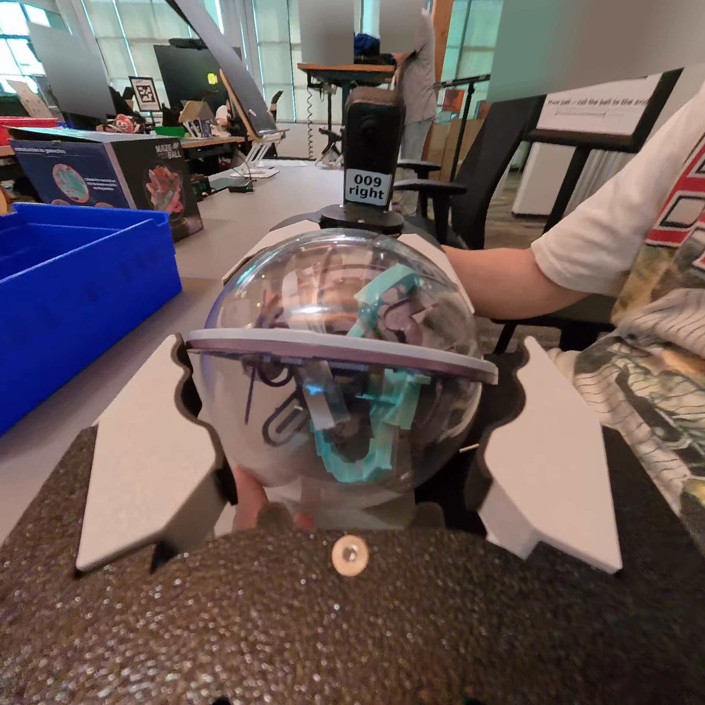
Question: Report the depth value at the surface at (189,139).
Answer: About 304.8 cm

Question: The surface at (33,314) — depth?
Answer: About 23.6 cm

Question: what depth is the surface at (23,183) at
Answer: About 247.4 cm

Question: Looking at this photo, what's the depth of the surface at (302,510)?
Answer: About 18.6 cm

